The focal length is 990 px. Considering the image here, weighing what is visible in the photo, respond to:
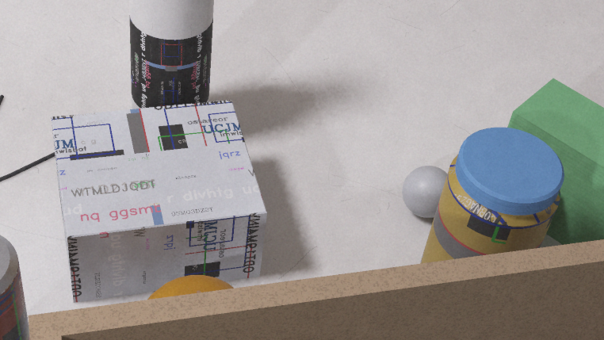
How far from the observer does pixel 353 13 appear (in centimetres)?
93.4

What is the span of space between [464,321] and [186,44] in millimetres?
296

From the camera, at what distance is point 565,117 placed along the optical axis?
0.726 meters

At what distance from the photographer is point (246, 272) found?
69.6 centimetres

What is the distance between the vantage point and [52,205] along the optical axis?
0.730m

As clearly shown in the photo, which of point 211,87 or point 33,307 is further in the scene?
point 211,87

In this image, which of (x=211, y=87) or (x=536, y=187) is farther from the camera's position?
(x=211, y=87)

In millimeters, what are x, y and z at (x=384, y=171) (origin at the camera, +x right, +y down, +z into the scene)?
(66, 1, 792)

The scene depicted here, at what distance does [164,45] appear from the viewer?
0.700m

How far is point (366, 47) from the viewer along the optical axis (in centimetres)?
90.0

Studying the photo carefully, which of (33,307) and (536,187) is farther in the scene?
(33,307)

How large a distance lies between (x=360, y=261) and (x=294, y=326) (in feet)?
0.769

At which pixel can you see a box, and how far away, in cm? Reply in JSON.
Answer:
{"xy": [157, 198], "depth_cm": 65.2}

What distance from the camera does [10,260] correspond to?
0.525 metres

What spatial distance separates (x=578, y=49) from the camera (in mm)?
933

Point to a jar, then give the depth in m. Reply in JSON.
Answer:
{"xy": [495, 196], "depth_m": 0.603}

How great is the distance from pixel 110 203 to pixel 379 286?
0.226 m

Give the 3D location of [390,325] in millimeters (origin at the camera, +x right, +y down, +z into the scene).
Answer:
(46, 81, 515)

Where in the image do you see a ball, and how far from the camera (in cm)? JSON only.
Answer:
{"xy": [423, 190], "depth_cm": 73.4}

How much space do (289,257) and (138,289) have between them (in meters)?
0.113
